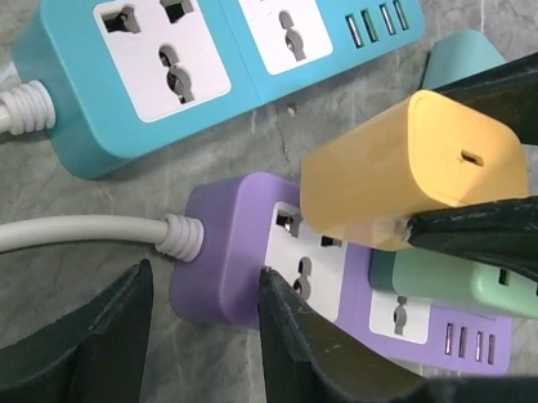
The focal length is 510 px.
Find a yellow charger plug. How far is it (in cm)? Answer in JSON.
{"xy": [430, 153], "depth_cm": 11.3}
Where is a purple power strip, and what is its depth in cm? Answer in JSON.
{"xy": [214, 289], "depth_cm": 14.8}
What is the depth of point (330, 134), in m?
0.218
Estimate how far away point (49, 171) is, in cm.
15.2
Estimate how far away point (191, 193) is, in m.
0.178
